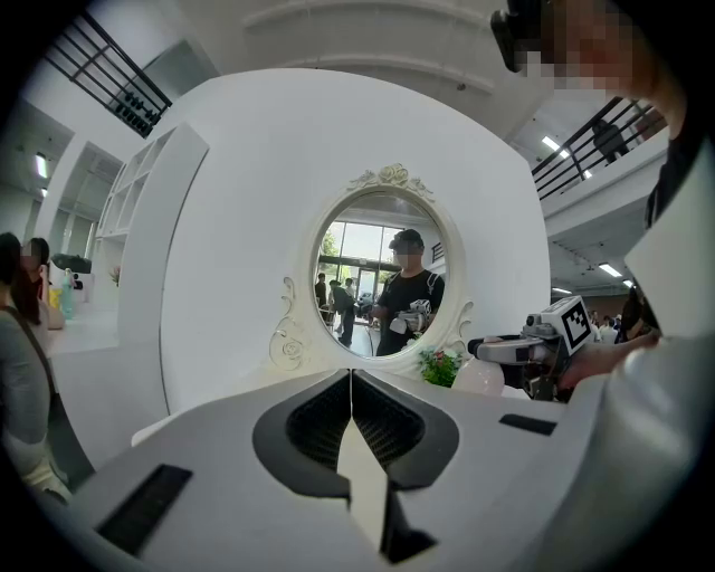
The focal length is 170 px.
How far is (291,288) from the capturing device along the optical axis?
20.26 inches

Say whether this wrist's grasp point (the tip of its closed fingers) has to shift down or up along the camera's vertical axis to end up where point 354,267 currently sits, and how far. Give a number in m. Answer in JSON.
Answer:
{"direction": "up", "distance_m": 0.115}

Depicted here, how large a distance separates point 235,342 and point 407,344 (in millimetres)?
610

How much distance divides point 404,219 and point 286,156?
1.854 feet

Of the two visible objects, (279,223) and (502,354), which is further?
(279,223)

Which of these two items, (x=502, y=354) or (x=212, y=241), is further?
(x=212, y=241)

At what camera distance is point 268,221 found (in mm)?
553

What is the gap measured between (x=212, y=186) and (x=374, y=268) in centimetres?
89.0

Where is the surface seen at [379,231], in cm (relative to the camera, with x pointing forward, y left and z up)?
(56.3, -8.2, 18.8)

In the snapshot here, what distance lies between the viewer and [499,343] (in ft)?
0.630

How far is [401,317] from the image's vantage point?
534 mm

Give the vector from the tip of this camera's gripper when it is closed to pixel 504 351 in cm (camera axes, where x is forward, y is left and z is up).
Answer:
(6.9, -19.7, -3.6)

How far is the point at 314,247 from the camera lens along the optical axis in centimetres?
52.6

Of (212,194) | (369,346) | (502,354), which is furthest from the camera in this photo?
(212,194)

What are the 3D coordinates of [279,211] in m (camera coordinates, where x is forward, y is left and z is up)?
(0.553, 0.274, 0.271)

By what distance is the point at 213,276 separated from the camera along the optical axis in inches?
22.03

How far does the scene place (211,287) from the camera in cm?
55.6

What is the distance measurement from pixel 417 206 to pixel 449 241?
0.169m

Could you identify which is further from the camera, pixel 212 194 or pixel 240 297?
pixel 212 194

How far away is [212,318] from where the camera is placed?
1.788ft

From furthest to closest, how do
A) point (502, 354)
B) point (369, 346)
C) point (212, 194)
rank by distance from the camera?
1. point (212, 194)
2. point (369, 346)
3. point (502, 354)

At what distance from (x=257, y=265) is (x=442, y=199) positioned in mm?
706

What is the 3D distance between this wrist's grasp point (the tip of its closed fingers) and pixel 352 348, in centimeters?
44.6

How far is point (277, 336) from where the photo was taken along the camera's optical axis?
0.506 m

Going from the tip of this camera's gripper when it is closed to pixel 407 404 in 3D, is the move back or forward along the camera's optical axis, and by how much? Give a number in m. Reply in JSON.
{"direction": "back", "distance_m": 0.051}

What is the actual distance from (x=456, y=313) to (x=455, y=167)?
60.1 centimetres

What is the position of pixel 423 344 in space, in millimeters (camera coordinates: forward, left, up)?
(499, -218, -187)
